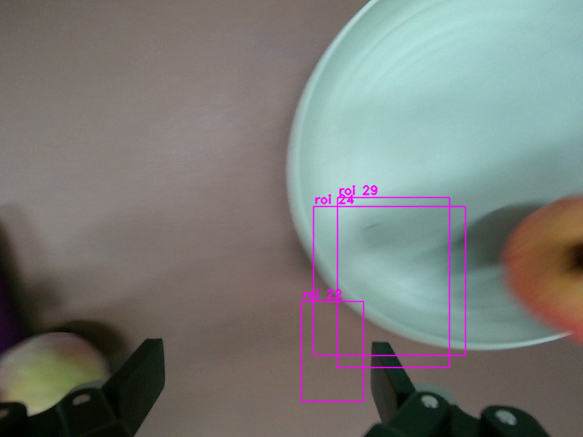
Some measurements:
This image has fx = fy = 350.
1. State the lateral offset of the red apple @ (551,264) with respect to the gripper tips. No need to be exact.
Laterally, the red apple @ (551,264) lies away from the gripper tips by 14 centimeters to the right.
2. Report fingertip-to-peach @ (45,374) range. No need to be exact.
The separation between the fingertips and the peach @ (45,374) measures 21 centimeters.
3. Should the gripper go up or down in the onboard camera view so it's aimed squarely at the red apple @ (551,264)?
Pointing the TCP at the red apple @ (551,264) means moving it in the image up.
